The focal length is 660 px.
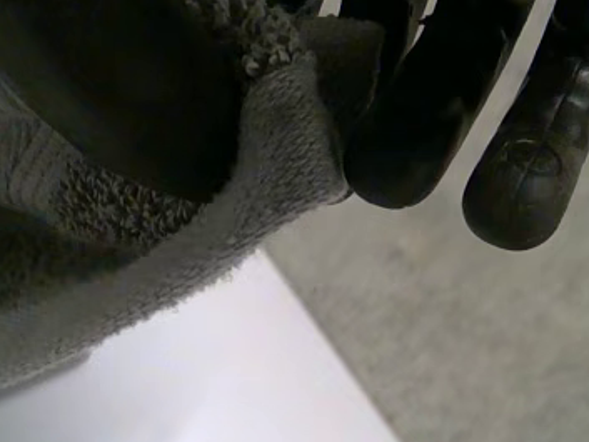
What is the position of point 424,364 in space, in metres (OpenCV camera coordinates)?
(0.127, 0.140, 0.633)

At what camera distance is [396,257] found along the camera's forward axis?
0.621 meters

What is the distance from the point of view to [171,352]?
1.378ft

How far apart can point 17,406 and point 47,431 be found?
0.018 meters

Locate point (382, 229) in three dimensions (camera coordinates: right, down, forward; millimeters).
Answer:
(83, 8, 620)

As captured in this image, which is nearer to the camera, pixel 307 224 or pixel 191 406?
pixel 191 406

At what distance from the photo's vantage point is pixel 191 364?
43.1cm

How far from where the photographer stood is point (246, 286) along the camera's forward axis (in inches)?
22.72

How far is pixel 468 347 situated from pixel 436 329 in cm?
3.4

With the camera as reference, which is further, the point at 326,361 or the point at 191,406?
the point at 326,361

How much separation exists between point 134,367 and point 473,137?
0.356 m

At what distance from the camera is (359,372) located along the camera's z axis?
0.651 meters

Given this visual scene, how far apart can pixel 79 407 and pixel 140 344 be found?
0.253 feet

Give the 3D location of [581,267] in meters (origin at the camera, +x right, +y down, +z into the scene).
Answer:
(0.256, 0.042, 0.579)

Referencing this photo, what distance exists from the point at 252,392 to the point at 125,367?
12.1 centimetres

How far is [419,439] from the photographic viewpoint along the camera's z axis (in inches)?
25.49

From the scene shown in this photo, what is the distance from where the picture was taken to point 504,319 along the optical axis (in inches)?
23.81

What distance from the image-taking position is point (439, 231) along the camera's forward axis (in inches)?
23.86

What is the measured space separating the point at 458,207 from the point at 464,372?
0.161 metres

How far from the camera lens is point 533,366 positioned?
60.6 centimetres
